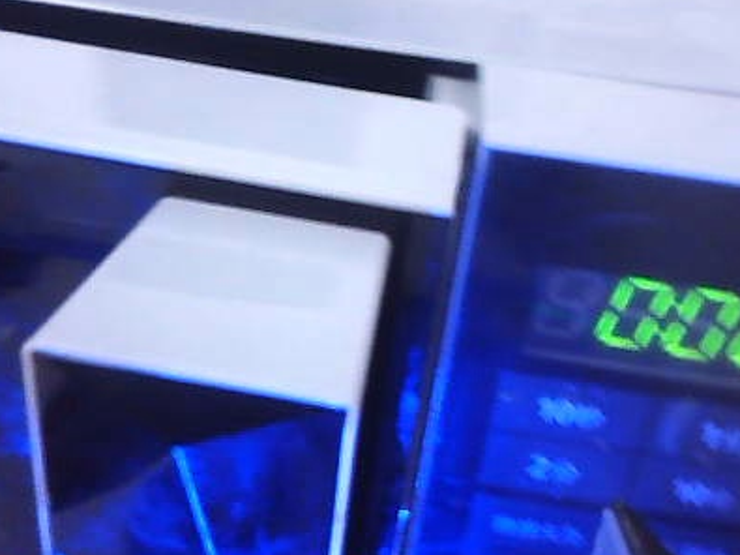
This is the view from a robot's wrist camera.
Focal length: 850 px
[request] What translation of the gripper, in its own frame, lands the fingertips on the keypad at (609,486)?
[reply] Right 5.3cm, down 5.3cm and forward 4.8cm.
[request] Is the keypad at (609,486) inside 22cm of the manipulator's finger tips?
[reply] Yes.
